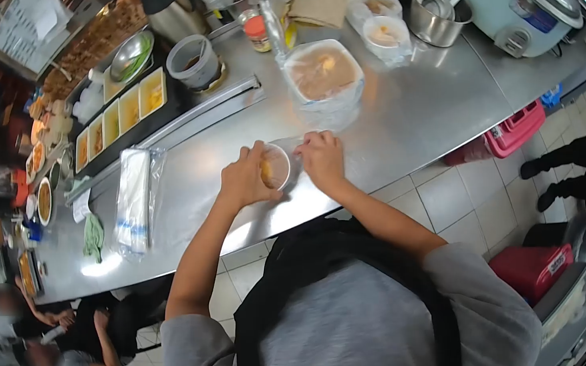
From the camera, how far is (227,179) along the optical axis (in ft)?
1.442

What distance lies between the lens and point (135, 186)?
1.950ft

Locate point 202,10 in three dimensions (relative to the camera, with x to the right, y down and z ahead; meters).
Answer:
(-0.302, -0.540, 0.603)

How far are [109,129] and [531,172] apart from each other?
2452mm

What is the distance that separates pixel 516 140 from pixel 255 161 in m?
1.041

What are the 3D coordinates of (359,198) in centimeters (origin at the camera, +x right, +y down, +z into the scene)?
(12.2, 3.0, 43.8)

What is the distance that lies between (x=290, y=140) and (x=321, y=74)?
16.3 cm

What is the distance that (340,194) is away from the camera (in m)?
0.455

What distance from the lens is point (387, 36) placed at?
18.33 inches

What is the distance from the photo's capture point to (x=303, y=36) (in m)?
0.557

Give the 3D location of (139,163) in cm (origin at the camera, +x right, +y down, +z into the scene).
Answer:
(-43.7, -4.5, 59.9)

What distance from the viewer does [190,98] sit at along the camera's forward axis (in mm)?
590

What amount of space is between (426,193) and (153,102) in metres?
1.354

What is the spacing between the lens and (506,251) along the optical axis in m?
1.196

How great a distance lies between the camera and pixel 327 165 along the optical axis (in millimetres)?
458

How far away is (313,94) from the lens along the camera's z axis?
19.56 inches

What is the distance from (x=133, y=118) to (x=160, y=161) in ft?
0.630
